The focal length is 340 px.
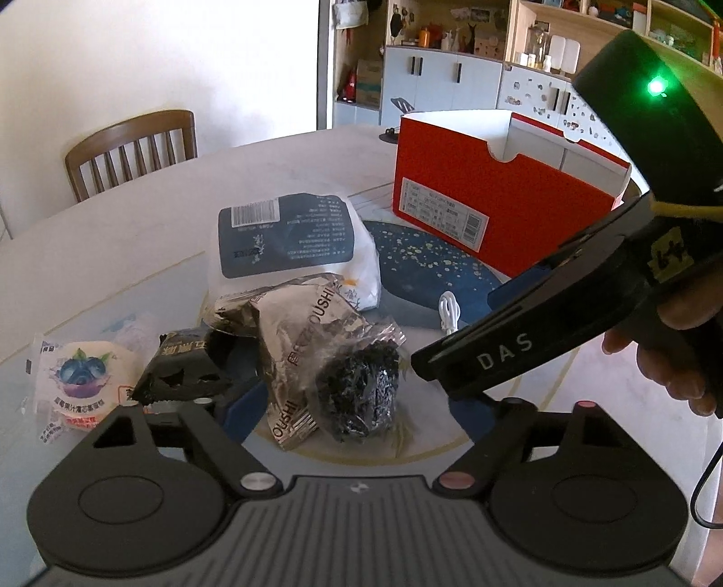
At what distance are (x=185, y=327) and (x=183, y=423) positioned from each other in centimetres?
16.3

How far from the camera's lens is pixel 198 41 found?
2.565ft

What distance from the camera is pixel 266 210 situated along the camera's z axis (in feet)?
0.700

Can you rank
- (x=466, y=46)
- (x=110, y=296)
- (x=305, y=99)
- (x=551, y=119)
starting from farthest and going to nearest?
(x=466, y=46), (x=551, y=119), (x=305, y=99), (x=110, y=296)

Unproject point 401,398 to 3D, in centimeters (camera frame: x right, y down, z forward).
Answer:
(2.5, 5.7, 19.0)

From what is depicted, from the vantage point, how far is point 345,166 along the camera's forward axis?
1.509ft

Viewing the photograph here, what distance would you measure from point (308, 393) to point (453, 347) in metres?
0.075

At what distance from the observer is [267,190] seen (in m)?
0.393

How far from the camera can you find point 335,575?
37 millimetres

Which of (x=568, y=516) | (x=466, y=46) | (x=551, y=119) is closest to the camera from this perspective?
(x=568, y=516)

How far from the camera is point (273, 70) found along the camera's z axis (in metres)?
1.037

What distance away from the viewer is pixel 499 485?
0.180ft

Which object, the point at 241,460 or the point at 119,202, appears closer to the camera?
the point at 241,460

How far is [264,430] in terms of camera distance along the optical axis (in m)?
0.170

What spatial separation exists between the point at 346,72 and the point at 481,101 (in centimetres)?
141.6

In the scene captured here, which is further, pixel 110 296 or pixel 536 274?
pixel 110 296

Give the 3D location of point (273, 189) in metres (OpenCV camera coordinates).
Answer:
(-0.105, -0.136, 0.394)

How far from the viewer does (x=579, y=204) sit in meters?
0.206

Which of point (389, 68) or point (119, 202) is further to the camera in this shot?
point (389, 68)

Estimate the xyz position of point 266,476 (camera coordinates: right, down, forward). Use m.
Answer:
(-0.019, 0.037, 0.062)

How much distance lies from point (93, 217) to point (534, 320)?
0.499m

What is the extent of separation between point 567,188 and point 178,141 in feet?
3.681

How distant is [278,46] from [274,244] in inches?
47.69
